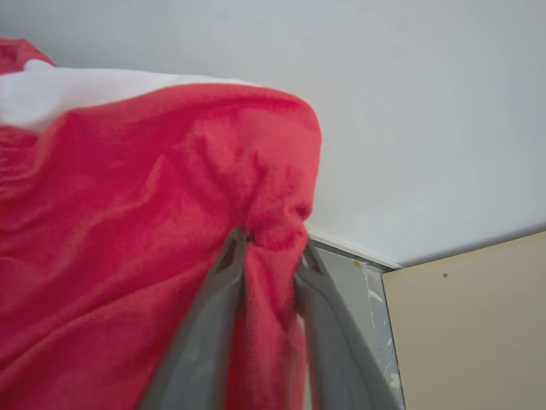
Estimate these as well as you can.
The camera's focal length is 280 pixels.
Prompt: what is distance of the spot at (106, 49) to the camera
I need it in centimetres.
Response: 31.7 centimetres

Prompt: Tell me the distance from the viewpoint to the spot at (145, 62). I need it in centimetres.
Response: 32.8 centimetres

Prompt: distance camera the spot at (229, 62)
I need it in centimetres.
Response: 33.0 centimetres

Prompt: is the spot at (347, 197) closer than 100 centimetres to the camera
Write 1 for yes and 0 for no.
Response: 1

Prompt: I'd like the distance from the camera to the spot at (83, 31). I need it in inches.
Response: 11.8 inches

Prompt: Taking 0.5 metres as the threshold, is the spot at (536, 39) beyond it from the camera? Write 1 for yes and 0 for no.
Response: 0

